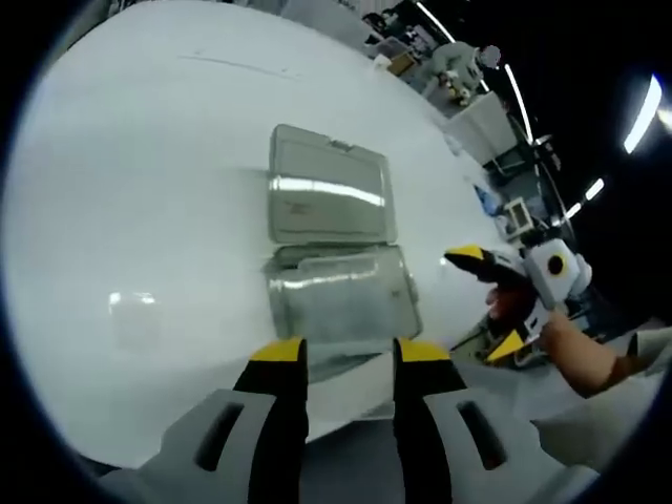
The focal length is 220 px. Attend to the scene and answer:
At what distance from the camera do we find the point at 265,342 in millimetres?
184

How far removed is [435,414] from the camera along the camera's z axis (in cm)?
4.7

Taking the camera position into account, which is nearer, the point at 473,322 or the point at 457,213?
the point at 473,322

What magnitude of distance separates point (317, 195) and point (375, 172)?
0.098 meters

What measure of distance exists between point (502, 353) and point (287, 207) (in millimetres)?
242

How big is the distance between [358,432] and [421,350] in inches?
8.04

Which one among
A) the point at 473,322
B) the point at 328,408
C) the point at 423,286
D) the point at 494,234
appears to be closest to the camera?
the point at 328,408

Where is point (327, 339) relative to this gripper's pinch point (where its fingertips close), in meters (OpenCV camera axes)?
(-0.017, 0.051, 0.098)

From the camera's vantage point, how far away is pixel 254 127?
0.865 feet

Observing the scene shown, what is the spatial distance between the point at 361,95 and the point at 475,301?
2.089 feet

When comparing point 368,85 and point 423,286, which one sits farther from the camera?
point 368,85

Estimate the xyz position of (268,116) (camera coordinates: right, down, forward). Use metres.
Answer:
(-0.118, -0.196, 0.287)

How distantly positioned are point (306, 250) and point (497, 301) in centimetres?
24.8

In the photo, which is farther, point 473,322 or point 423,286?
point 473,322

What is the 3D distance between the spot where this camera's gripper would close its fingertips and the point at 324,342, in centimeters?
10.9

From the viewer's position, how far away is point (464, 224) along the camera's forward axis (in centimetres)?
61.8

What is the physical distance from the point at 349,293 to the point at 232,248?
140 mm

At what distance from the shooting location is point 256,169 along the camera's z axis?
244mm

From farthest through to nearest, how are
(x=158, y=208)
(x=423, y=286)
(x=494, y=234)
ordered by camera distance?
(x=494, y=234), (x=423, y=286), (x=158, y=208)

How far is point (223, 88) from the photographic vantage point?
9.81 inches

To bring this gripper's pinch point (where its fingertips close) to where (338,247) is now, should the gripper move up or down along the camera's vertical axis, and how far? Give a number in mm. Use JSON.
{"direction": "up", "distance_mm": 47}

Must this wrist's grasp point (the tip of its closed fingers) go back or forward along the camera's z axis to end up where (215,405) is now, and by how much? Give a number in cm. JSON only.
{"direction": "back", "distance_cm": 7.7}

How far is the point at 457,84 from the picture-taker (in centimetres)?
107.4

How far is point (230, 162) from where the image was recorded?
225mm

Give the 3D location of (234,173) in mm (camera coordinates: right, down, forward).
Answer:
(-127, -80, 224)

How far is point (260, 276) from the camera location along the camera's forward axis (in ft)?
0.676

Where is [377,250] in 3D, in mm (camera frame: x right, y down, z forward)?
(39, 8, 270)
